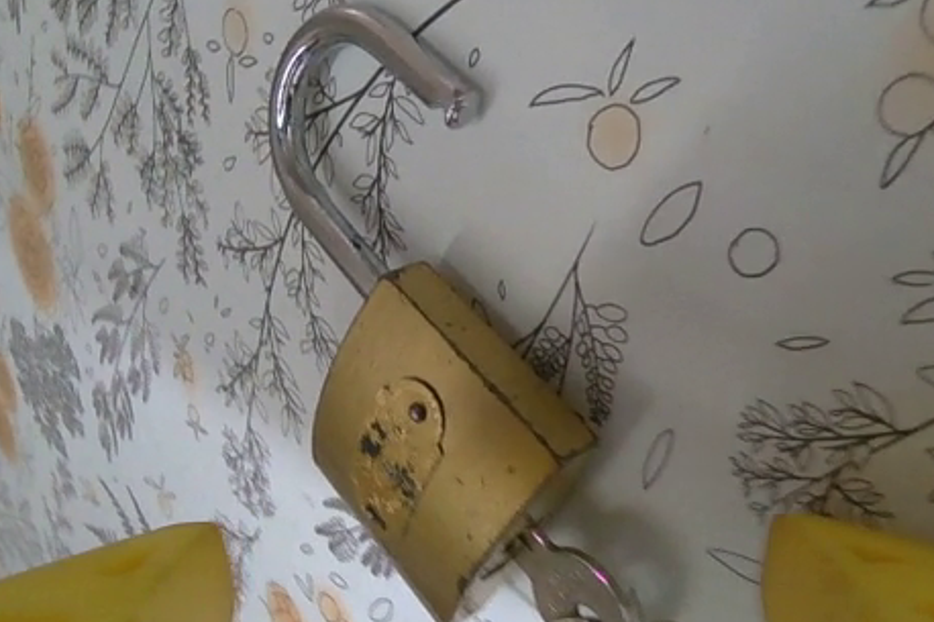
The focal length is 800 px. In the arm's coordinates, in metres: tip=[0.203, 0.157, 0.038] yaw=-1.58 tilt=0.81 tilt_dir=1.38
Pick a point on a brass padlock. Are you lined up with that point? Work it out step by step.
Brass padlock: pixel (445, 455)
Spot straight below the gripper: (634, 473)
Error right in the image ≈ -0.020 m
Error up in the image ≈ 0.002 m
Image right, in the arm's axes = (cos(yaw), sin(yaw)) = (cos(-1.58), sin(-1.58)) = (-0.009, -1.000)
Image up, in the arm's axes = (-sin(yaw), cos(yaw)) = (1.000, -0.009)
Move = error right × image right + error up × image up = -0.020 × (-0.009, -1.000) + 0.002 × (1.000, -0.009) = (0.002, 0.020) m
Target = tip + move = (0.203, 0.157) + (0.002, 0.020) = (0.205, 0.177) m
Distance to move = √(0.002² + 0.020²) = 0.02010 m
Lined up (within 0.02 m)? 0.02010 ≥ 0.02, so no
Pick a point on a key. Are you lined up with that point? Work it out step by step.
Key: pixel (576, 608)
Spot straight below the gripper: (634, 473)
Error right in the image ≈ -0.004 m
Error up in the image ≈ -0.020 m
Image right, in the arm's axes = (cos(yaw), sin(yaw)) = (cos(-1.58), sin(-1.58)) = (-0.009, -1.000)
Image up, in the arm's axes = (-sin(yaw), cos(yaw)) = (1.000, -0.009)
Move = error right × image right + error up × image up = -0.004 × (-0.009, -1.000) + (-0.020) × (1.000, -0.009) = (-0.020, 0.004) m
Target = tip + move = (0.203, 0.157) + (-0.020, 0.004) = (0.183, 0.161) m
Distance to move = √((-0.020)² + 0.004²) = 0.02040 m
Lined up (within 0.02 m)? 0.02040 ≥ 0.02, so no
